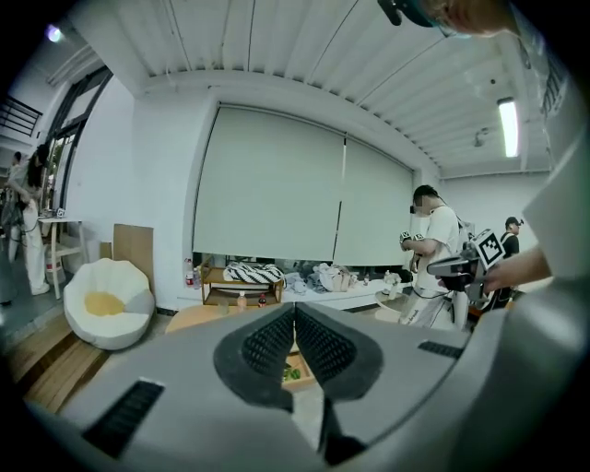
Say the depth of the spot at (413, 173).
[1] 7.5 meters [2] 14.0 meters [3] 2.1 meters [4] 4.0 meters

3

camera to the spot at (174, 216) distance pls
[1] 2.6 meters [2] 1.1 meters [3] 1.7 meters [4] 4.0 meters

2

Q: distance between the spot at (174, 216) and the spot at (325, 126)?
[1] 4.6 meters [2] 2.1 meters

2

What's the distance from my viewpoint to the spot at (249, 162)?
[1] 1.4 meters [2] 5.8 meters [3] 2.9 meters [4] 11.8 meters

1

Work out whether the spot at (325, 126) or the spot at (233, 136) is the more distant one.
[1] the spot at (233, 136) [2] the spot at (325, 126)

2

